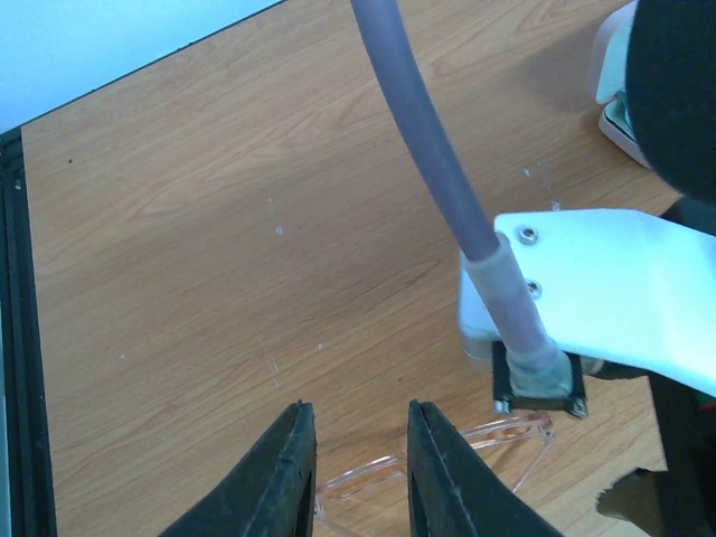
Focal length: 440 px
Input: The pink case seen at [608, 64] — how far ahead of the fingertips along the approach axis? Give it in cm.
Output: 28
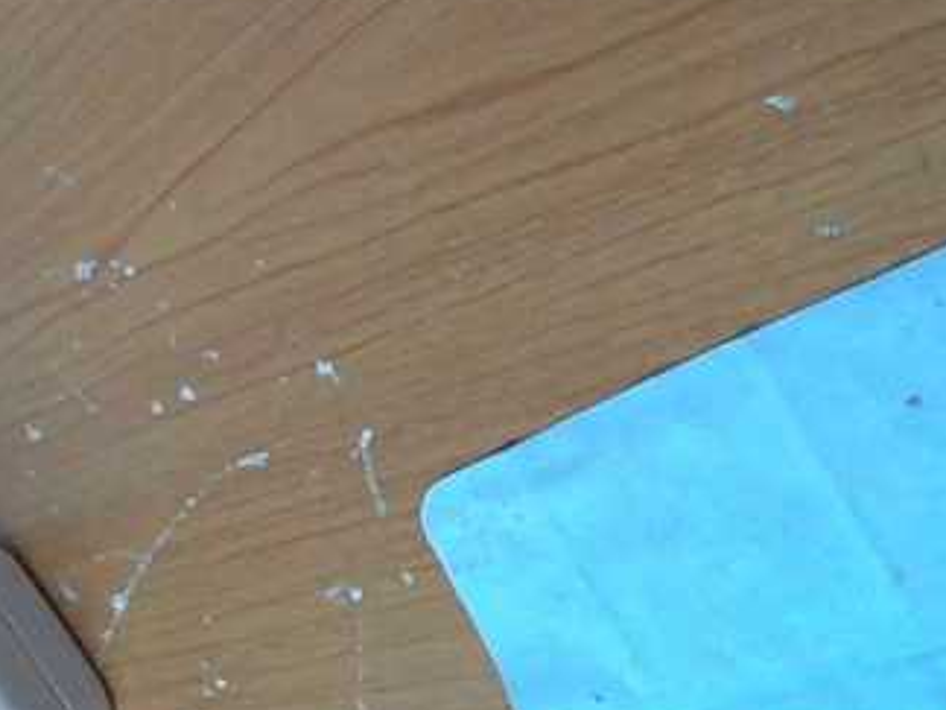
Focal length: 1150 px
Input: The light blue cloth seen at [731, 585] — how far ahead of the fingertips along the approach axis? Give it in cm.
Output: 9
